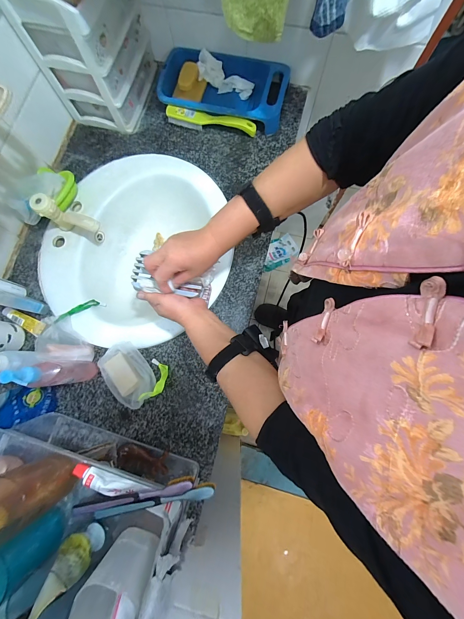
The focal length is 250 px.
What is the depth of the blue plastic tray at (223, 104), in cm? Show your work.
Edge pixels: (161, 71), (284, 101)
Actual size across the line of sight ≈ 33.1 cm
Size in the image = √((284 - 161)² + (101 - 71)²) = 127 px
Distance from the camera = focal length × actual size / size in the image = 250 × 33.1 / 127 = 65.2 cm
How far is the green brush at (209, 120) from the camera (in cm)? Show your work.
Edge pixels: (165, 114), (256, 130)
Actual size across the line of sight ≈ 23.8 cm
Size in the image = √((256 - 165)² + (130 - 114)²) = 92 px
Distance from the camera = focal length × actual size / size in the image = 250 × 23.8 / 92 = 64.7 cm
